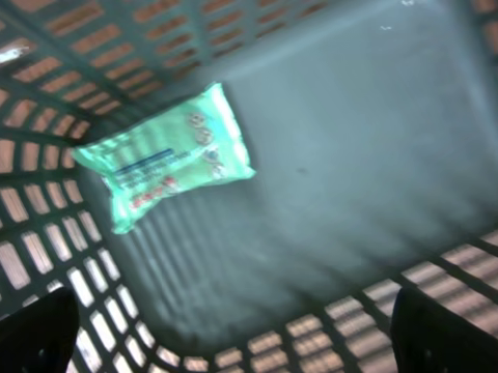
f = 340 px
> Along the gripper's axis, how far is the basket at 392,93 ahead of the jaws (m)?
approximately 0.225 m
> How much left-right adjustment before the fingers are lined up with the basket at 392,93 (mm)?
right 141 mm
